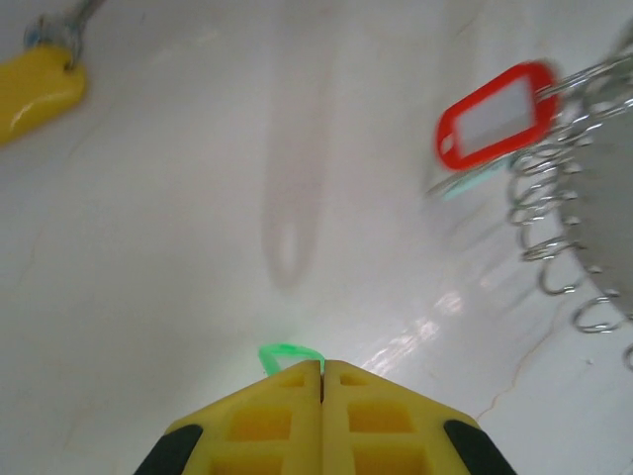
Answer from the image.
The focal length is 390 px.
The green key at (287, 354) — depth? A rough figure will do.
15 cm.
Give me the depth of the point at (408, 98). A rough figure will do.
The point at (408, 98) sits about 17 cm away.
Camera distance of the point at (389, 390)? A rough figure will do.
Approximately 8 cm.
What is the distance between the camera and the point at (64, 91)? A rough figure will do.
Estimated at 13 cm.
